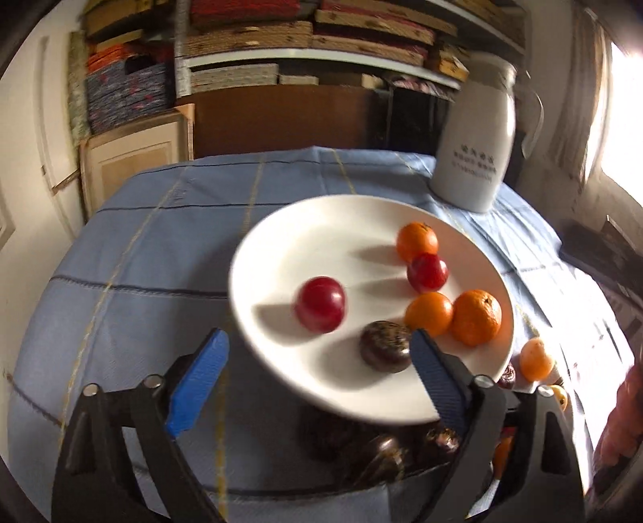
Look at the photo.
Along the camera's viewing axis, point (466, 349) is 17.1 cm out.
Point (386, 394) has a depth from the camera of 14.3 cm.
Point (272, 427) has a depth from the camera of 13.6 cm.
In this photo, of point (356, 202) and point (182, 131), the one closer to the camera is point (356, 202).
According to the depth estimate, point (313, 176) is 42.0 cm from the camera.
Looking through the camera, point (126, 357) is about 15.3 cm away.
